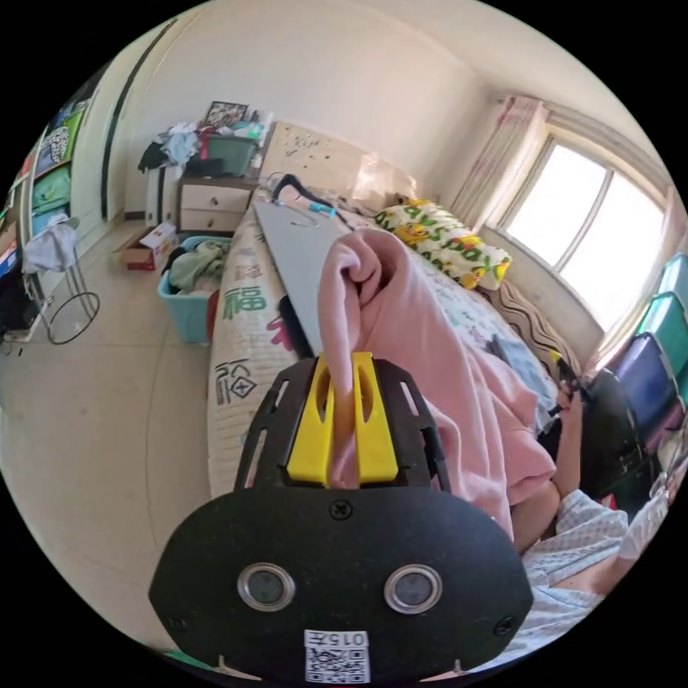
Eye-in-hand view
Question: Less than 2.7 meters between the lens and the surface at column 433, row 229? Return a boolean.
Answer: True

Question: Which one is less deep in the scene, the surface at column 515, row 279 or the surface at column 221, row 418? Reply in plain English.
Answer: The surface at column 221, row 418, it seems.

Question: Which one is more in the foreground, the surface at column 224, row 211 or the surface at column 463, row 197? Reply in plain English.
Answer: The surface at column 224, row 211 is closer.

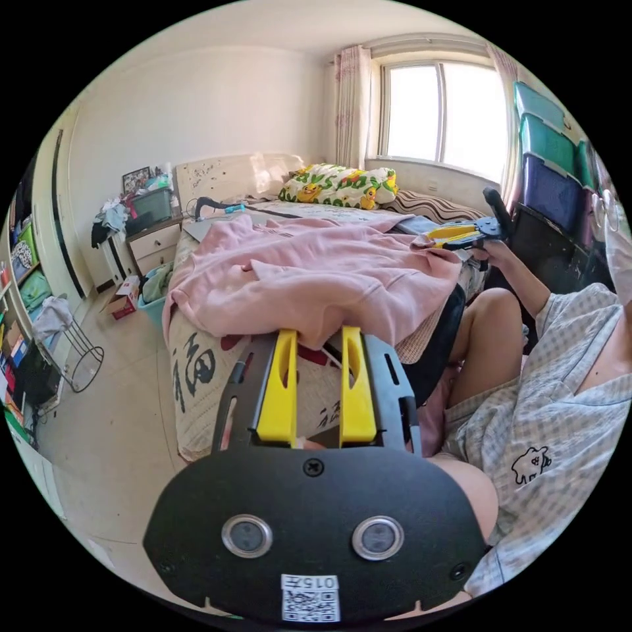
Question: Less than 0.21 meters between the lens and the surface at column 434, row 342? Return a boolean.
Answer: False

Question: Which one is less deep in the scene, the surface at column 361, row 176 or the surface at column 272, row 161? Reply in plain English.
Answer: The surface at column 361, row 176, it seems.

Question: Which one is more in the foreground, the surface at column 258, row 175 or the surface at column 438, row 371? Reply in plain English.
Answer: The surface at column 438, row 371 is closer.

